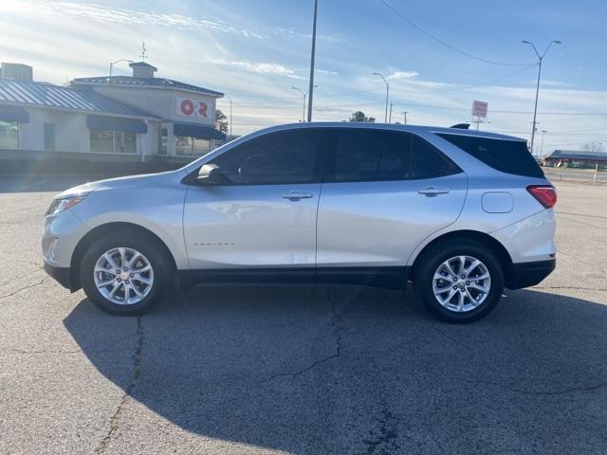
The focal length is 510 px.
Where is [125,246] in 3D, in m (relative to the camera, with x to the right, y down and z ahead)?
(-1.65, 0.18, 4.77)

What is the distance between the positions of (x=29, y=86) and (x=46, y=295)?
28395 millimetres

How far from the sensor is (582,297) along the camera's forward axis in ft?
19.7

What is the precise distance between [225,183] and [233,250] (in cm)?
63

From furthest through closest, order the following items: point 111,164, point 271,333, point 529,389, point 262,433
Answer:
point 111,164, point 271,333, point 529,389, point 262,433

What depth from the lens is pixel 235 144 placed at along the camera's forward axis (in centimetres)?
491

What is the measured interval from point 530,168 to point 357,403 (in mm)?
3014

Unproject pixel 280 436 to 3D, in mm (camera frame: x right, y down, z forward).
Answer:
(-135, 1219, 2994)

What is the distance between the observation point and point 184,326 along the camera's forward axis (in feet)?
15.4

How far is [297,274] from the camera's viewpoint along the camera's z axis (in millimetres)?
4832

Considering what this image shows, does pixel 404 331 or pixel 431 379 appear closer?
pixel 431 379

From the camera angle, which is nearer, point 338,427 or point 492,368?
point 338,427

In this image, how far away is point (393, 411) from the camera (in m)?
3.30

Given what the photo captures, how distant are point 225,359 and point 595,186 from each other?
3426 centimetres

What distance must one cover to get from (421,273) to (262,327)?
1580 millimetres

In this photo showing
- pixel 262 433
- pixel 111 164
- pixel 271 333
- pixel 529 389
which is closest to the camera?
pixel 262 433

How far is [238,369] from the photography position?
3.85m

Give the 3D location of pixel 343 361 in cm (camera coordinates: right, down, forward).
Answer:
(32, 105, 402)

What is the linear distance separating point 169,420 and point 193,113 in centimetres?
3504

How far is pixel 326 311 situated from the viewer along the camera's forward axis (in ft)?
17.1

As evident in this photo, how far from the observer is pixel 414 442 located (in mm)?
2975

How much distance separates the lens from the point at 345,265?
15.9 ft

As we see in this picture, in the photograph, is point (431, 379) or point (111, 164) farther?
point (111, 164)
